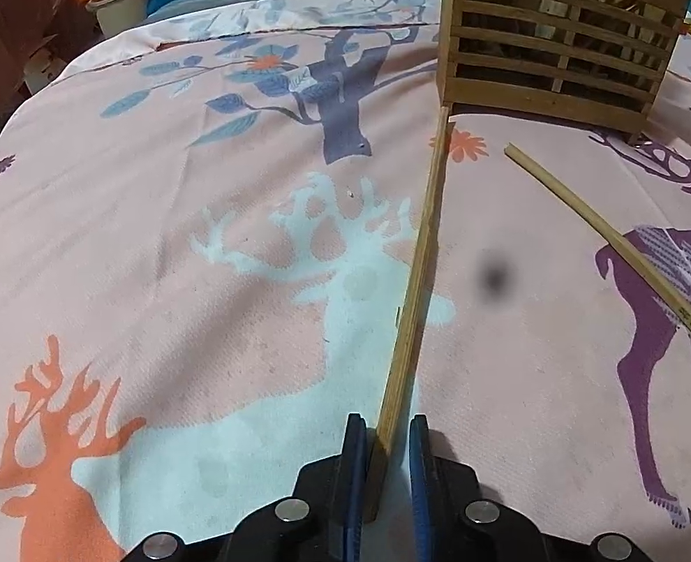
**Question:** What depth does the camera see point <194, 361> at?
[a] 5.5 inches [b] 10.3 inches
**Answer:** a

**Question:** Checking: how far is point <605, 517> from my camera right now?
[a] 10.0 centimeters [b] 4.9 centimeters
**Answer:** a

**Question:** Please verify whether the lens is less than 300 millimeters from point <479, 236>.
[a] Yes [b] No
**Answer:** a

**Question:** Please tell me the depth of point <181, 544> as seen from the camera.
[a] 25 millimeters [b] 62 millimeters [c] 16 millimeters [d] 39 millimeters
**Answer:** b

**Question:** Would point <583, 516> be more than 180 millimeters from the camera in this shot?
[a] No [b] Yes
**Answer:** a

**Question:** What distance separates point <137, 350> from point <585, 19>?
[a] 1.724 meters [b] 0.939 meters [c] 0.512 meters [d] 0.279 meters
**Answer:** d

